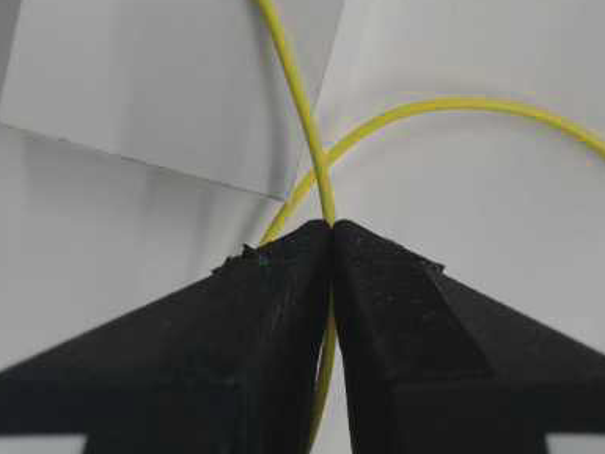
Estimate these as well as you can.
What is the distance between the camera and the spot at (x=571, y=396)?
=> The depth is 0.075 metres.
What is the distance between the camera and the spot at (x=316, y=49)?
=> The depth is 0.181 metres.
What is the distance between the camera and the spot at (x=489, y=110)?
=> The depth is 0.202 metres.
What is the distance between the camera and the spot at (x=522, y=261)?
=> The depth is 0.209 metres.
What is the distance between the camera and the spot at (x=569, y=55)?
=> The depth is 0.200 metres.
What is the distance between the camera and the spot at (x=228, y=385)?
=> The depth is 0.076 metres.
